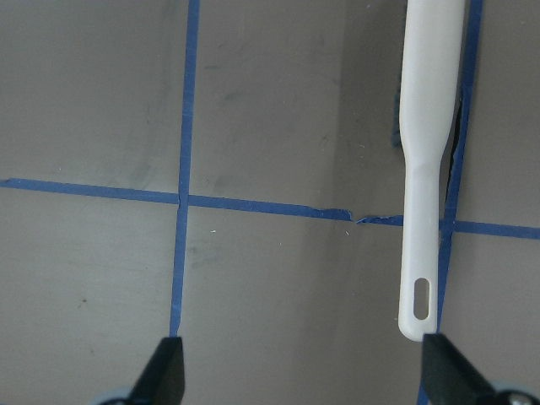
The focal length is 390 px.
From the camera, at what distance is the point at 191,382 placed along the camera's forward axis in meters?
0.381

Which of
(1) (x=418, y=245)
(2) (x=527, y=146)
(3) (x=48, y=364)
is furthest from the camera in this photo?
(3) (x=48, y=364)

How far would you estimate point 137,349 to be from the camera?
0.383 metres

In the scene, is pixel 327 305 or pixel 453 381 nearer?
pixel 453 381

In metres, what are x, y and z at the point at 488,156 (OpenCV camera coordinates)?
(0.181, -0.037, 0.330)

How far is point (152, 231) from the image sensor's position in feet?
1.210

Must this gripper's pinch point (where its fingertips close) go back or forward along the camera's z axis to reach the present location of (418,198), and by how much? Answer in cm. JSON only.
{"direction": "forward", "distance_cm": 11.8}

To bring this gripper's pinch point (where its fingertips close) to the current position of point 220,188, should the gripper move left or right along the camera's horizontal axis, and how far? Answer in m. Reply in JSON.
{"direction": "left", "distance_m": 0.061}

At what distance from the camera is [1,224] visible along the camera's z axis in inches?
15.12

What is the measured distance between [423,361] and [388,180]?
0.216 metres

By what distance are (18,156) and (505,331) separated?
1.573ft

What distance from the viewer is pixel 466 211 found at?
336mm

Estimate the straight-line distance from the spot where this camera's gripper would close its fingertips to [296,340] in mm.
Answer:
219

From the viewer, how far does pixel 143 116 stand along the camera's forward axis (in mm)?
358

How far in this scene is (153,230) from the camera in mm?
369

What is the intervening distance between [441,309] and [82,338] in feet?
1.135

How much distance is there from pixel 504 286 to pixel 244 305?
23.3 centimetres

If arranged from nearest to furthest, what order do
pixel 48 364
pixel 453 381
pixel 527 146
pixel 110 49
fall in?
pixel 453 381, pixel 527 146, pixel 110 49, pixel 48 364

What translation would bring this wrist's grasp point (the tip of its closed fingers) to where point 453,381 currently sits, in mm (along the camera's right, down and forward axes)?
(45, -3, -39)

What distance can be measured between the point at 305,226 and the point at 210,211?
0.289 feet

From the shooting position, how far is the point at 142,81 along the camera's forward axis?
35.5 centimetres

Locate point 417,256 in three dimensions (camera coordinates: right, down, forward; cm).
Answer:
(9.8, 3.9, 27.0)

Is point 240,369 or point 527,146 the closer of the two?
point 527,146

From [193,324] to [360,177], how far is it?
21.0cm

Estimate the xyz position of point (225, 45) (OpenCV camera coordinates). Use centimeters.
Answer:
(-4.3, -13.6, 34.4)

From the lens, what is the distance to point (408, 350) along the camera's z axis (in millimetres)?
356
